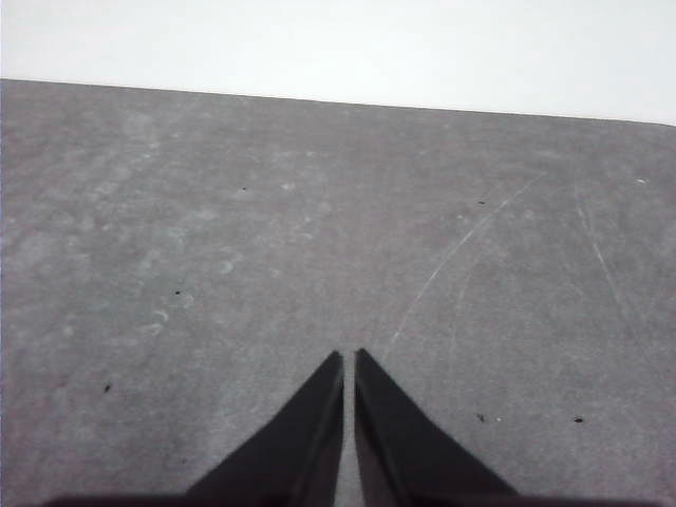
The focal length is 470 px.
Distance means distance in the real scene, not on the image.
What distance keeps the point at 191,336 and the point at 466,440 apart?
0.543 ft

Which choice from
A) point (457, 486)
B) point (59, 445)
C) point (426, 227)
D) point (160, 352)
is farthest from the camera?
point (426, 227)

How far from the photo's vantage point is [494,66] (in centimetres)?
65.2

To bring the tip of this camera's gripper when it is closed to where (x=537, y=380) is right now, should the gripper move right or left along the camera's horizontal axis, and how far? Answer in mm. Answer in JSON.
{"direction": "right", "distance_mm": 109}

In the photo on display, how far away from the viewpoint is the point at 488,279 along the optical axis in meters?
0.355

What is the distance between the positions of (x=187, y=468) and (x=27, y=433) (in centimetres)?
7.9

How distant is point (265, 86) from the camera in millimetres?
669

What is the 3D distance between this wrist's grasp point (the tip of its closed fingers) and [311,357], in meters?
0.160

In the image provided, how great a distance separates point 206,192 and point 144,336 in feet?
0.612

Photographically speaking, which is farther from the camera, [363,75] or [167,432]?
[363,75]

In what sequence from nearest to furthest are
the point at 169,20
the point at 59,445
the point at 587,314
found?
the point at 59,445
the point at 587,314
the point at 169,20

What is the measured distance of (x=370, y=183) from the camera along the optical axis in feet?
1.573

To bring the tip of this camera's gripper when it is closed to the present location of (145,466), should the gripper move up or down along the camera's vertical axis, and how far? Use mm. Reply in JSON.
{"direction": "down", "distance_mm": 67}

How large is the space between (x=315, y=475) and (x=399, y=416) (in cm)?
1.8

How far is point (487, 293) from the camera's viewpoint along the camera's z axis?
0.342m

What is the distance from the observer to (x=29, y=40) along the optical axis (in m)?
0.635

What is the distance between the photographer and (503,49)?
0.639m

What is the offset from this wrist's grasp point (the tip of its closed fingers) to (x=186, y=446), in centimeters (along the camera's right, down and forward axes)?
(-7.7, 6.2, 10.3)

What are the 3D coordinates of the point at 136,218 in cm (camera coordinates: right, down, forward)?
(-17.1, -2.8, 39.1)

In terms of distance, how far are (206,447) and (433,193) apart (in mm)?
323

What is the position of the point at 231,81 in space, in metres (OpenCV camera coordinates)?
(-0.160, -0.238, 0.666)

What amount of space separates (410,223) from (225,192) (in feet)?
0.563

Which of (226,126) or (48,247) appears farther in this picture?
(226,126)

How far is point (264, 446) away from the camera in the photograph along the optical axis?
0.256ft

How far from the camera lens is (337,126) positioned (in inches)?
23.98

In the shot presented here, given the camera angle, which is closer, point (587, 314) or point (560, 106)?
point (587, 314)

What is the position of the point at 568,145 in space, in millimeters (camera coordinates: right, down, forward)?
(283, -136, 609)
